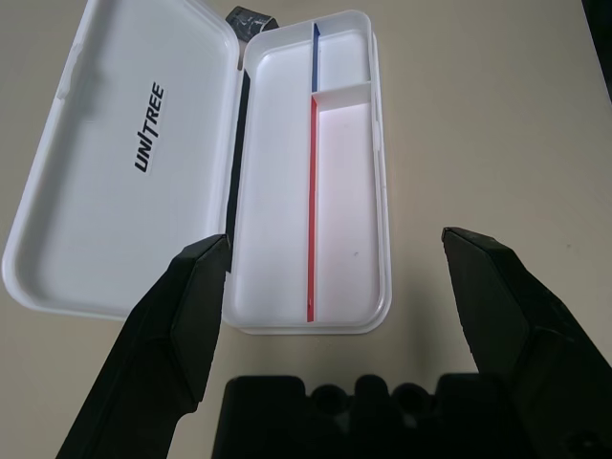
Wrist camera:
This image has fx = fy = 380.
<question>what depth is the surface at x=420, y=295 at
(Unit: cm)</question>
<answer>17.9 cm</answer>
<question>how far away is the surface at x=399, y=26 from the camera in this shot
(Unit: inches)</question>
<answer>9.6 in</answer>
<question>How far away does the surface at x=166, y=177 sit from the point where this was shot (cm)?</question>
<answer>19.7 cm</answer>
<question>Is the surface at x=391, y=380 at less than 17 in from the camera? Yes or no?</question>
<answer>Yes</answer>
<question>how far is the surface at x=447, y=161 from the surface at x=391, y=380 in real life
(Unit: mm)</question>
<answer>115 mm</answer>
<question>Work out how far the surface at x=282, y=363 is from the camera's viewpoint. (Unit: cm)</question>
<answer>18.4 cm</answer>
